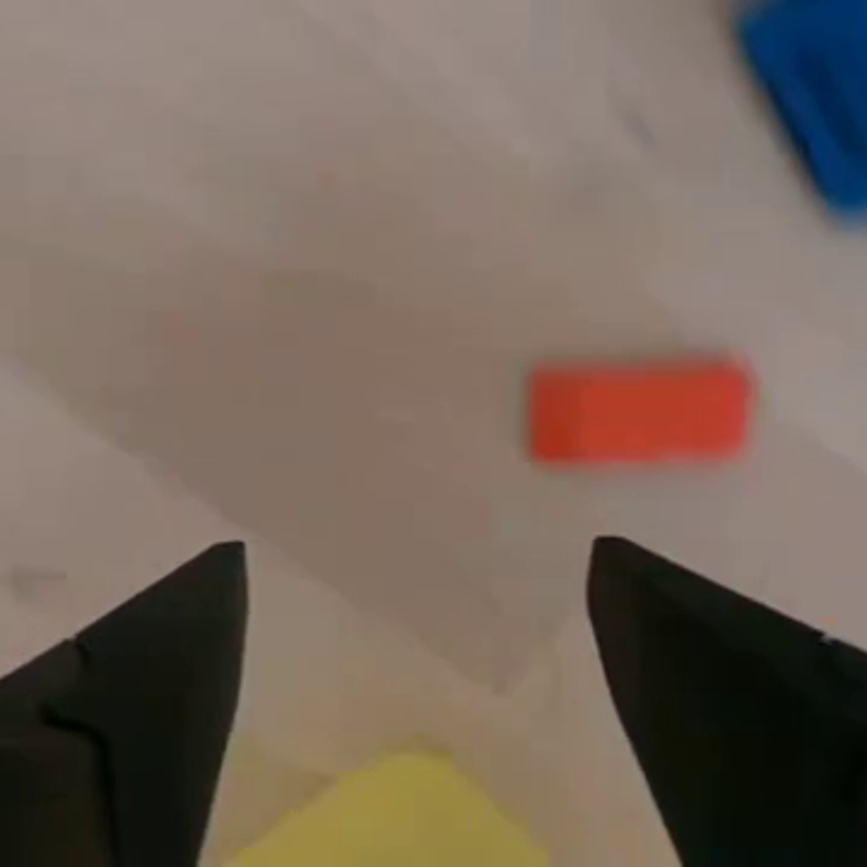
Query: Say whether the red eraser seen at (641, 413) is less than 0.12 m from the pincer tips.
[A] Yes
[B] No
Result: A
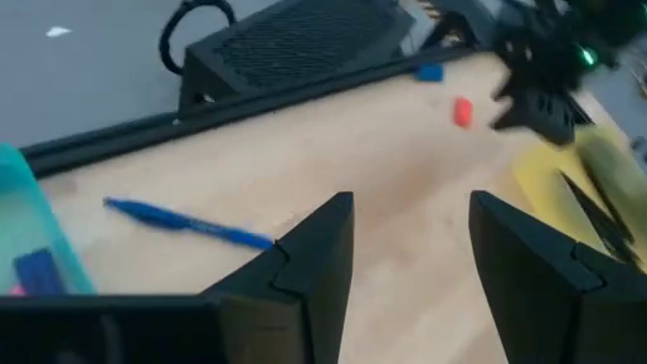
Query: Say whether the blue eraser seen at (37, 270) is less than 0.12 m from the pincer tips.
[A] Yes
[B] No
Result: B
